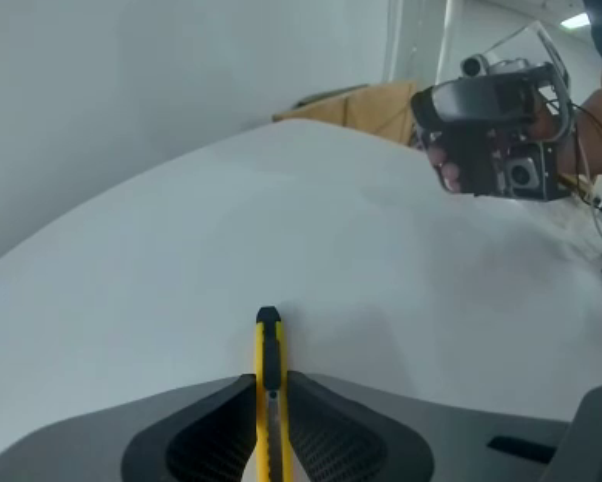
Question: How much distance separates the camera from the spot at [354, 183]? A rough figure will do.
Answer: 25 centimetres

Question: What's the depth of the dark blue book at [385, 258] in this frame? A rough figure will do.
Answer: not in view

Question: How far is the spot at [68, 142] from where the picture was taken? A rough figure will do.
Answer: 25 centimetres

